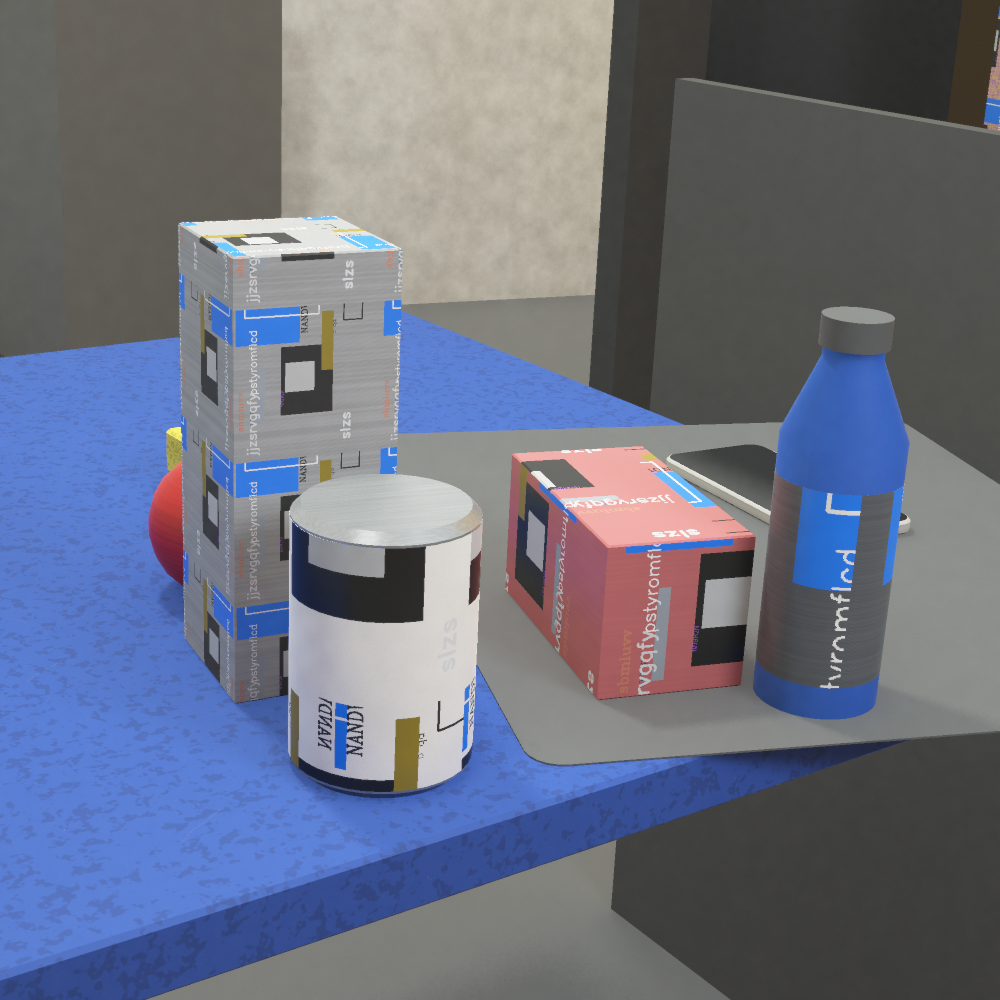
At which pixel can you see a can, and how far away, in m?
(383, 633), 0.650 m

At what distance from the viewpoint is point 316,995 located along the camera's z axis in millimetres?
1661

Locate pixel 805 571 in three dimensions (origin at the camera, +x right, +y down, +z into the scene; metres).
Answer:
(0.129, 0.030, 0.740)

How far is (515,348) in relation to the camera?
13.094 feet

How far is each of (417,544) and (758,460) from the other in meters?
0.47

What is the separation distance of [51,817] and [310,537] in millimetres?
142

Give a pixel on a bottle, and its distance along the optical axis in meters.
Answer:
(833, 527), 0.730 meters

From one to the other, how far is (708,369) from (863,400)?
2.796 feet

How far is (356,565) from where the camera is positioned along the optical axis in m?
0.64

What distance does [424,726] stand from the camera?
669 mm

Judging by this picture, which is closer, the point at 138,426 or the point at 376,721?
the point at 376,721

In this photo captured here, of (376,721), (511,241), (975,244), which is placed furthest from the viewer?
(511,241)

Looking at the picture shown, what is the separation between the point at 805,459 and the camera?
0.73 meters

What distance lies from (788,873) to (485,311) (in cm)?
286.3

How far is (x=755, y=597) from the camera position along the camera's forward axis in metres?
0.89

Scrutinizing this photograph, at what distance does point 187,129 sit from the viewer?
3421 mm

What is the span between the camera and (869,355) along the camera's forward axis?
0.72 meters

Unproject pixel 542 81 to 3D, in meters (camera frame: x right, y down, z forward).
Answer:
(0.104, -1.026, 4.301)

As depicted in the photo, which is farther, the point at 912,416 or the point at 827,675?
the point at 912,416
